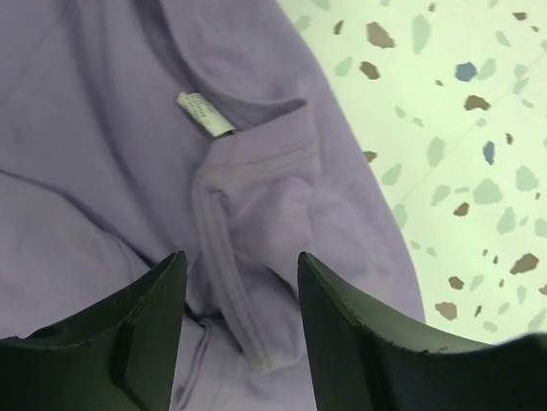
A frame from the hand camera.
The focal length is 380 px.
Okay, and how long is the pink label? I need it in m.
I can't tell, because I don't see any pink label.
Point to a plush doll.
I can't tell, because I don't see any plush doll.
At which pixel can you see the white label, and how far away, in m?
column 206, row 114, 0.198 m
